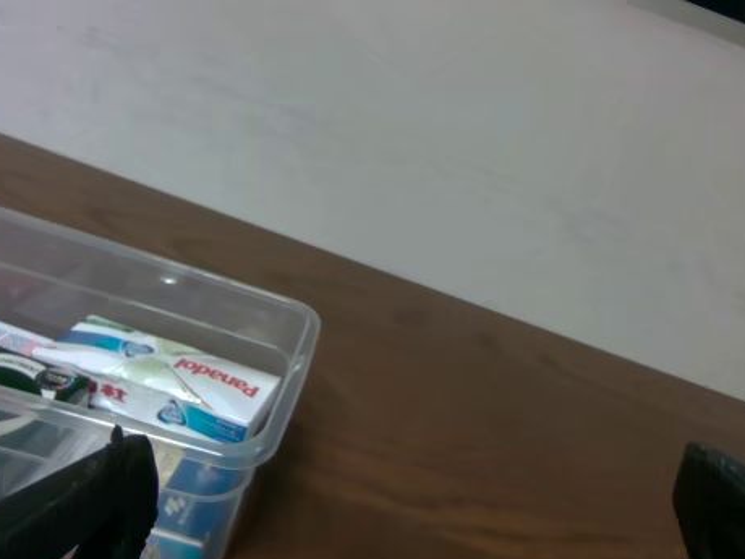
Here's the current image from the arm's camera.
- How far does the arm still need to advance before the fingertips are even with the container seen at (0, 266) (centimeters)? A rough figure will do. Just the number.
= 22
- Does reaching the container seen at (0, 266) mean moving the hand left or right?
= left
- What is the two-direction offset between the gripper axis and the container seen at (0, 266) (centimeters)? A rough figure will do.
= 25 left, then 5 down
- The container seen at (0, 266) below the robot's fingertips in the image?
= no
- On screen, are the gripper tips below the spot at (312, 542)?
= no
